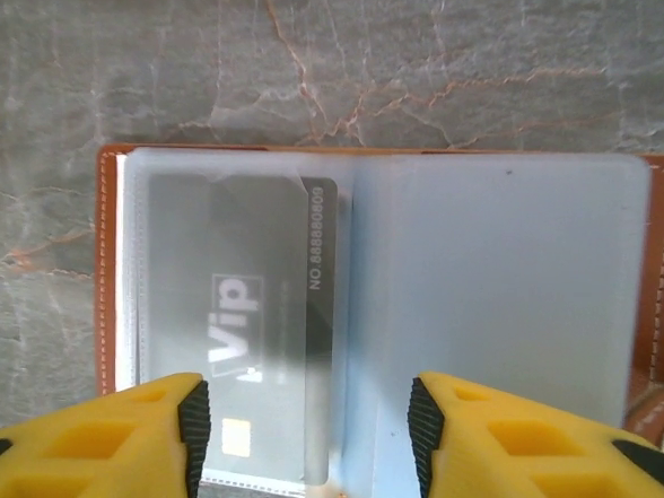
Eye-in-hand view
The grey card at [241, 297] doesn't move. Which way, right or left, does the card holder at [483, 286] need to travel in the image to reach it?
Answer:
left
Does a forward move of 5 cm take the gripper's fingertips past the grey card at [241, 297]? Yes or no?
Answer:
yes
